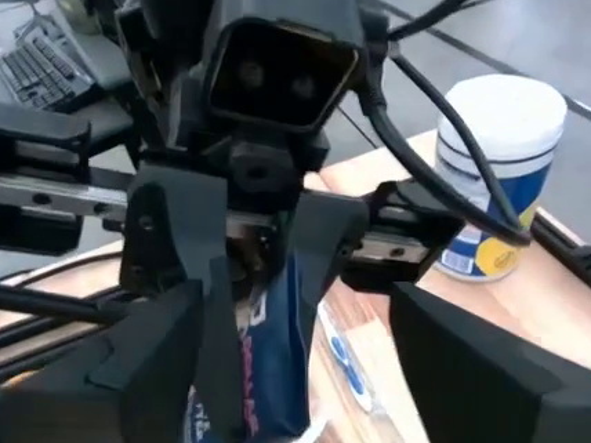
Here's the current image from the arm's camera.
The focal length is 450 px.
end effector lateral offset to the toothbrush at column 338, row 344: right 8 cm
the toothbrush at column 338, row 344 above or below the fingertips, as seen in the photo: below
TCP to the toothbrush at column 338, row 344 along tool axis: 32 cm
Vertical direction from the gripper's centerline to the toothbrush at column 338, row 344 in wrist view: down
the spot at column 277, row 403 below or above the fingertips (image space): below
